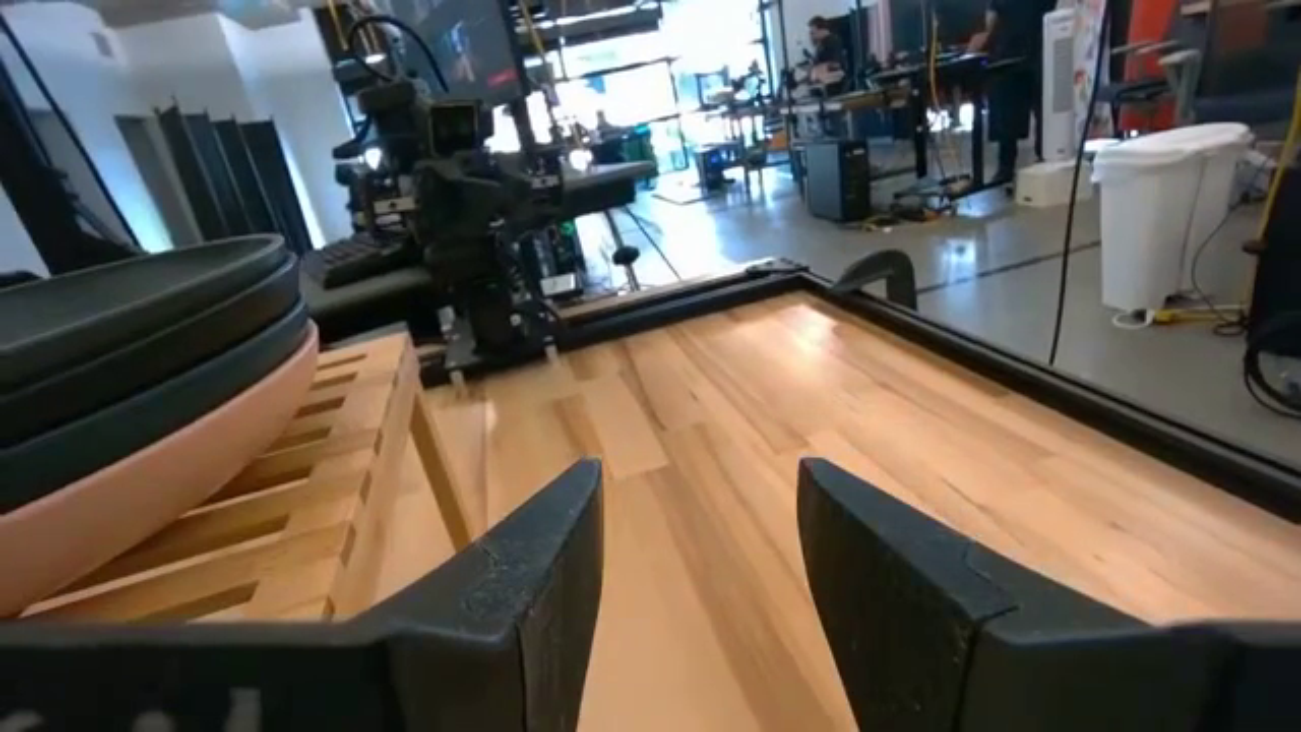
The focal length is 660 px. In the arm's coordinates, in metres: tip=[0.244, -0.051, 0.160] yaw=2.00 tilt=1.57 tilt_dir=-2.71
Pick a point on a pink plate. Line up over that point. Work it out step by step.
Pink plate: pixel (102, 515)
Going straight down, the gripper lands: below the picture
Gap right in the picture ≈ -0.118 m
Gap up in the picture ≈ 0.013 m
Picture right, in the arm's axes = (cos(yaw), sin(yaw)) = (cos(2.00), sin(2.00)) = (-0.416, 0.909)
Picture up, in the arm's axes = (-sin(yaw), cos(yaw)) = (-0.909, -0.416)
Move = gap right × picture right + gap up × picture up = -0.118 × (-0.416, 0.909) + 0.013 × (-0.909, -0.416) = (0.037, -0.113) m
Goal = tip + move = (0.244, -0.051) + (0.037, -0.113) = (0.281, -0.164) m
Distance to move = √(0.037² + (-0.113)²) = 0.119 m
Lined up to begin with (within 0.02 m)? 0.119 ≥ 0.02, so no
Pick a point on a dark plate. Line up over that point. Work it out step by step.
Dark plate: pixel (62, 456)
Going straight down, the gripper lands: below the picture
Gap right in the picture ≈ -0.116 m
Gap up in the picture ≈ 0.010 m
Picture right, in the arm's axes = (cos(yaw), sin(yaw)) = (cos(2.00), sin(2.00)) = (-0.416, 0.909)
Picture up, in the arm's axes = (-sin(yaw), cos(yaw)) = (-0.909, -0.416)
Move = gap right × picture right + gap up × picture up = -0.116 × (-0.416, 0.909) + 0.010 × (-0.909, -0.416) = (0.039, -0.110) m
Goal = tip + move = (0.244, -0.051) + (0.039, -0.110) = (0.283, -0.161) m
Distance to move = √(0.039² + (-0.110)²) = 0.117 m
Lined up to begin with (within 0.02 m)? 0.117 ≥ 0.02, so no
